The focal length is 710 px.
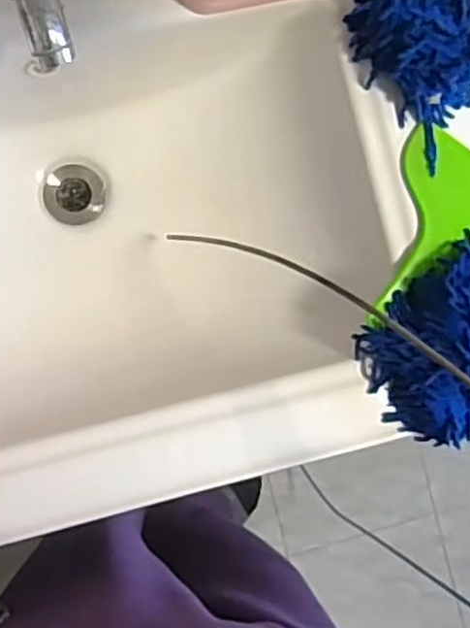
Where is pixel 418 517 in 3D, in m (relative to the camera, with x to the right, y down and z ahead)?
(0.339, 0.377, 1.380)

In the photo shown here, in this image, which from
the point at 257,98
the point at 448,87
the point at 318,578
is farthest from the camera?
the point at 318,578

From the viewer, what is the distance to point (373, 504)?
4.484 feet

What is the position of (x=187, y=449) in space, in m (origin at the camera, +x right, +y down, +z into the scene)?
(-0.037, 0.102, 0.545)

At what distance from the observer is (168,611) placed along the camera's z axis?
0.452 meters

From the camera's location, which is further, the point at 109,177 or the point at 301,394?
the point at 109,177

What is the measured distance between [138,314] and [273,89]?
24.0cm

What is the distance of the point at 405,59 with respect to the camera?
0.534 meters

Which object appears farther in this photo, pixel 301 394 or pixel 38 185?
pixel 38 185

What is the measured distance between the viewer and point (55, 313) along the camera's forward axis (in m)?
0.659

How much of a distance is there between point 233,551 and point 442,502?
61.4cm

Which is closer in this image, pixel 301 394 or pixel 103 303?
pixel 301 394

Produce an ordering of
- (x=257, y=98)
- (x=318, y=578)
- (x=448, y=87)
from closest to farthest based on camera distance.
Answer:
(x=448, y=87) → (x=257, y=98) → (x=318, y=578)

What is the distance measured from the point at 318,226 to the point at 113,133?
214 millimetres

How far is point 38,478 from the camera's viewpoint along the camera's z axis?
52.1 cm

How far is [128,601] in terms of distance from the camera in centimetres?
46.6

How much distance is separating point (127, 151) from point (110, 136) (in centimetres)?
2.1

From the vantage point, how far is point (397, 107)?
0.565 metres

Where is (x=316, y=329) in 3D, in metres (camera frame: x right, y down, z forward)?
(0.067, 0.012, 0.597)

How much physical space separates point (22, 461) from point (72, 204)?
26.1 cm

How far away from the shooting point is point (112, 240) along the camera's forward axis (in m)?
0.663

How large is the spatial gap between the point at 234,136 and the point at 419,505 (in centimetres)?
96.3

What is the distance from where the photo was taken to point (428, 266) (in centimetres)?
56.1
